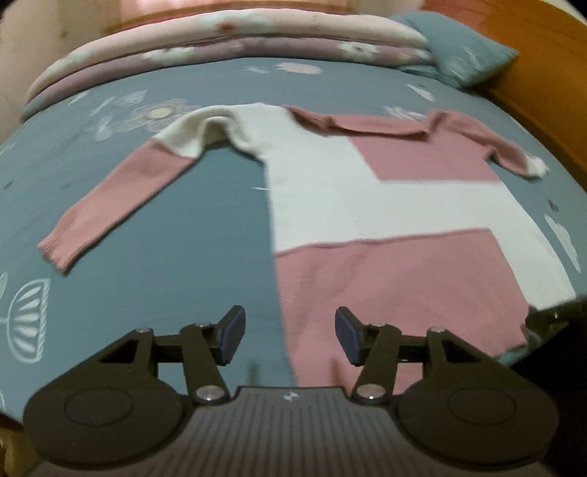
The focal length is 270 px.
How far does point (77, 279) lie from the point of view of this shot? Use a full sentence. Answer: In this image, the depth of point (77, 279) is roughly 224 mm.
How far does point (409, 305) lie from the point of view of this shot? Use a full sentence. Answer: In this image, the depth of point (409, 305) is roughly 231 mm.
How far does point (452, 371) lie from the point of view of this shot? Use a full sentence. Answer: In this image, the depth of point (452, 371) is roughly 60 mm.
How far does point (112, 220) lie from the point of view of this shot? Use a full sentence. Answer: In this image, the depth of point (112, 220) is roughly 271 mm.
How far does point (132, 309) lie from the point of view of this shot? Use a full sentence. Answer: In this image, the depth of point (132, 309) is roughly 214 mm.
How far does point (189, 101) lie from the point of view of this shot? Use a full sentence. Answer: In this image, the depth of point (189, 101) is roughly 509 mm.
